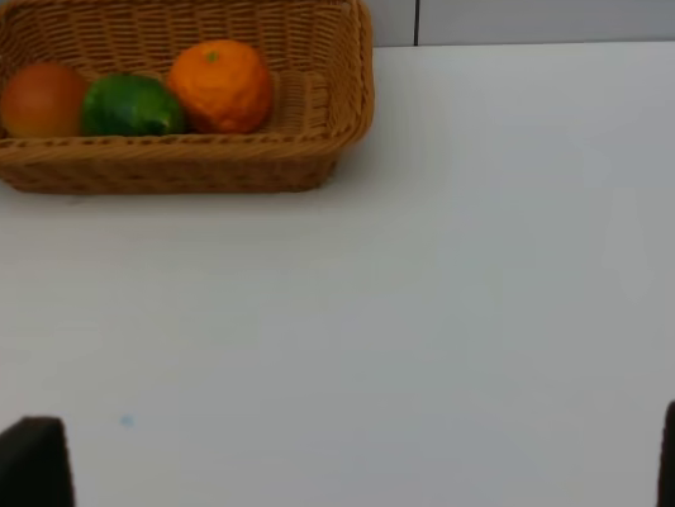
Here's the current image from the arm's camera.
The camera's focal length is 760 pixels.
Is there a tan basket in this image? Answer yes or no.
yes
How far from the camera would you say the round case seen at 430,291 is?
not visible
